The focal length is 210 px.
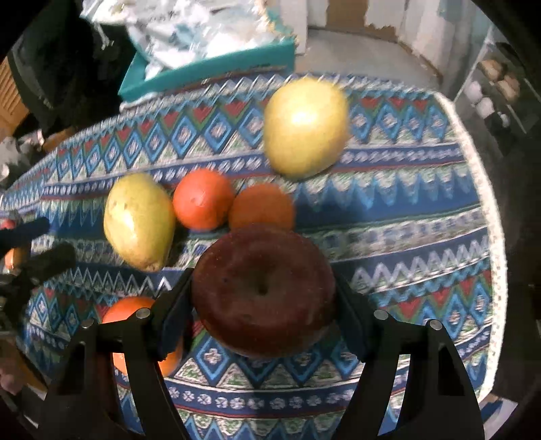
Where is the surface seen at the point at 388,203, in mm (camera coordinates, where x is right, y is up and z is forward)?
(111, 13, 158)

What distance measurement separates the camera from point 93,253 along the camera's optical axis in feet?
0.562

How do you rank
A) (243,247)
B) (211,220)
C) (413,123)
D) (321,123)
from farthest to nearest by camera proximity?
1. (413,123)
2. (211,220)
3. (321,123)
4. (243,247)

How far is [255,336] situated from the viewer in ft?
0.260

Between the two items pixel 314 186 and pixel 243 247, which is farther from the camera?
pixel 314 186

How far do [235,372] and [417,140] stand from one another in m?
0.278

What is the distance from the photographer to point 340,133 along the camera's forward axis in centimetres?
13.1

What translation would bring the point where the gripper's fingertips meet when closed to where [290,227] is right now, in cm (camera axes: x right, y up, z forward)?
(1.8, 3.1, 0.9)

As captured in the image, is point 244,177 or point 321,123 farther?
point 244,177

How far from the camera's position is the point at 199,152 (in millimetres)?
193

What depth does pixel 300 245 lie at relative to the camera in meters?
0.097

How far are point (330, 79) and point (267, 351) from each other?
248 mm

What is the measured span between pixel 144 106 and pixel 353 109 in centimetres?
24.2

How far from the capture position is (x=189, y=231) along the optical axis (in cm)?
17.3

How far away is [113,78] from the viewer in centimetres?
37.4

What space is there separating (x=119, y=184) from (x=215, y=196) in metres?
0.079

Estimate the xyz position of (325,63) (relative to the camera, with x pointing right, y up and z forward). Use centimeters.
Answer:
(30.4, 74.5, 76.2)

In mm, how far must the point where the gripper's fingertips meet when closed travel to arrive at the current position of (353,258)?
74

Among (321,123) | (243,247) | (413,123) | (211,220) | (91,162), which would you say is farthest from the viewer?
(91,162)

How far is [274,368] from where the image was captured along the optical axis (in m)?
0.129

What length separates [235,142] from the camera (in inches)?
7.52

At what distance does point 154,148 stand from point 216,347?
20.3cm

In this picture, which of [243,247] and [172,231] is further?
[172,231]

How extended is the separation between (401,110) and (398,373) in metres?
0.259

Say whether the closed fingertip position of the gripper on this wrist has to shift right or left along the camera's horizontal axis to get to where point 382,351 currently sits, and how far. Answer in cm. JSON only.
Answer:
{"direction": "right", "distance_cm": 4.1}

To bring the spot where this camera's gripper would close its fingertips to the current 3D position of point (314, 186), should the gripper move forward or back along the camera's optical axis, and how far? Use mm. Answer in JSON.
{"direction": "forward", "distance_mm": 45}

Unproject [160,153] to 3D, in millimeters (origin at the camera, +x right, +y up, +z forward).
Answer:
(-108, 69, 196)
